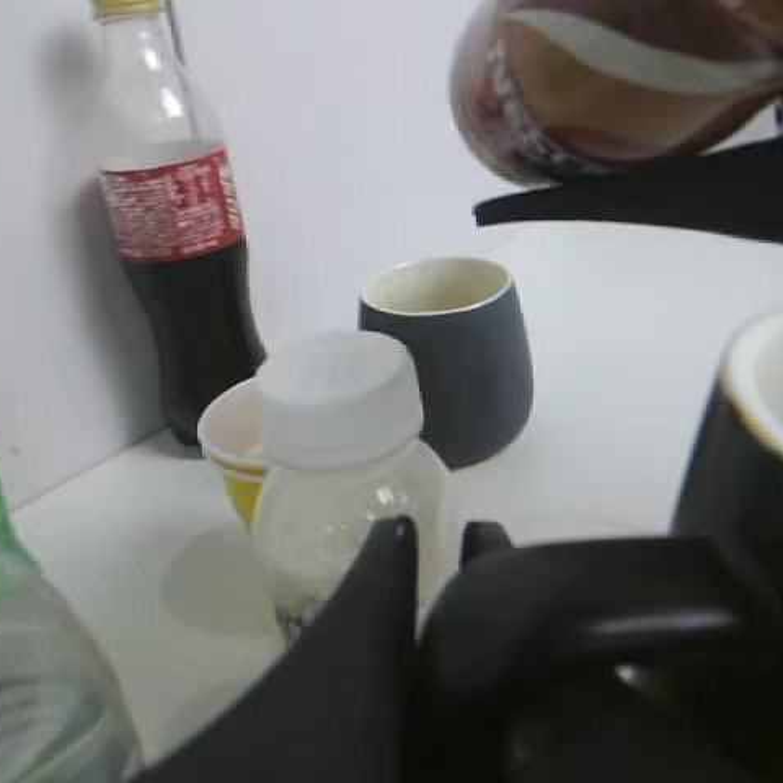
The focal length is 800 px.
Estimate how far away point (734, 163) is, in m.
0.170
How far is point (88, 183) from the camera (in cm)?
41.2
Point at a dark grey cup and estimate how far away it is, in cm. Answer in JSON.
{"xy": [451, 349], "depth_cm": 37.1}
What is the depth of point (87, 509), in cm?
39.7
